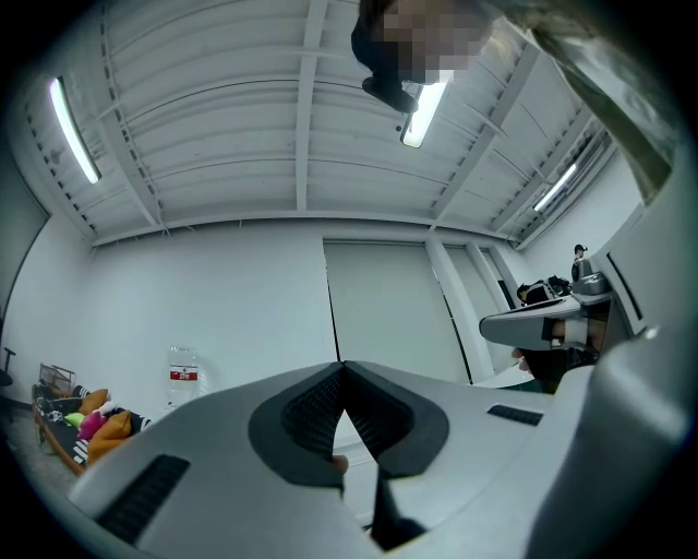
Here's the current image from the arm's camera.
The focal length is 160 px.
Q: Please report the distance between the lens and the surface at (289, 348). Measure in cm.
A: Looking through the camera, the surface at (289, 348) is about 114.4 cm away.
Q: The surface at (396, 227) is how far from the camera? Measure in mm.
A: From the lens, the surface at (396, 227) is about 1988 mm away.
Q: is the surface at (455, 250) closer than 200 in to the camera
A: yes
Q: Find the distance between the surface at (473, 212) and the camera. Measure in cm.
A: The estimated depth of the surface at (473, 212) from the camera is 201.3 cm.
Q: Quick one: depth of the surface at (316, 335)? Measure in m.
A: The surface at (316, 335) sits 1.235 m from the camera.
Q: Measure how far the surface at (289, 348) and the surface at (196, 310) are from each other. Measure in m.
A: Measured in 3D, the distance from the surface at (289, 348) to the surface at (196, 310) is 0.868 m.
